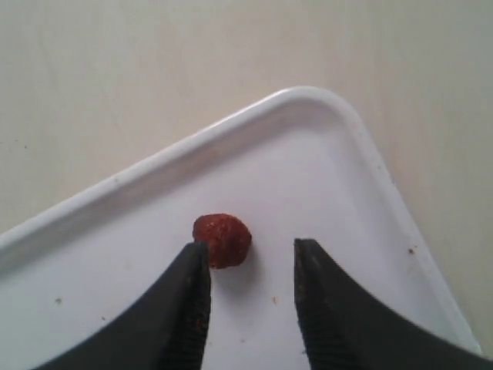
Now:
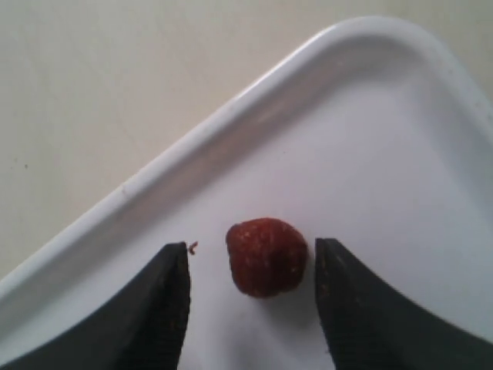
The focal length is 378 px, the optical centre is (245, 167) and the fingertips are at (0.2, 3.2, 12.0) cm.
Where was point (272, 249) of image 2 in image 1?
[229, 236]
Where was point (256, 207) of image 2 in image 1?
[216, 204]
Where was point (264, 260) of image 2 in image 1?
[223, 243]
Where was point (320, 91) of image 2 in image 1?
[273, 131]
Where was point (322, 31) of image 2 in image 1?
[280, 90]
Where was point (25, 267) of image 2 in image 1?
[24, 227]
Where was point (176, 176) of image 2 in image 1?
[161, 173]
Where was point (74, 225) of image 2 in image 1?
[71, 200]
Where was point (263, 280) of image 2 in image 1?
[220, 256]
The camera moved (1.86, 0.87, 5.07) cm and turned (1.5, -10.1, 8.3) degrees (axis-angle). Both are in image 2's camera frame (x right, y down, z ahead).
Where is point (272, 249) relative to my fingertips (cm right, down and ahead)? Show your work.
Same point in image 1: (229, 236)
Lens distortion: small
Without the rotation = (229, 236) rotated by (-1.5, 10.1, -8.3) degrees = (307, 244)
Parallax in x = 307 - 272 = 35 px
Pixels from centre = 307 - 245 = 62 px
Depth = (focal length * move right - pixels from centre * move ahead) / parallax = (378 * 1.86 - 62 * 5.07) / 35 = (703.08 - 314.34) / 35 = 388.74 / 35 = 11.1 cm
Right of the camera = (x - centre x) * depth / focal length = (272 - 245) * 11.1 / 378 = 0.8 cm
Down from the camera = (y - centre y) * depth / focal length = (249 - 167) * 11.1 / 378 = 2.4 cm
Offset = (right, down, depth) - fingertips = (0.8, 2.4, 11.1) - (0.2, 3.2, 12.0) = (0.6, -0.8, -0.9) cm
Between the fingers? maybe
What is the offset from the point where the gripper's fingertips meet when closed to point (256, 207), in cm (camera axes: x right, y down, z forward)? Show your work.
Same point in image 1: (216, 204)
Lens distortion: small
Without the rotation = (216, 204) rotated by (-1.5, 10.1, -8.3) degrees = (289, 213)
Parallax in x = 289 - 256 = 33 px
Pixels from centre = 289 - 245 = 44 px
Depth = (focal length * move right - pixels from centre * move ahead) / parallax = (378 * 1.86 - 44 * 5.07) / 33 = (703.08 - 223.08) / 33 = 480 / 33 = 14.5 cm
Right of the camera = (x - centre x) * depth / focal length = (256 - 245) * 14.5 / 378 = 0.4 cm
Down from the camera = (y - centre y) * depth / focal length = (207 - 167) * 14.5 / 378 = 1.5 cm
Offset = (right, down, depth) - fingertips = (0.4, 1.5, 14.5) - (0.2, 3.2, 12.0) = (0.2, -1.7, 2.5) cm
Between the fingers? no
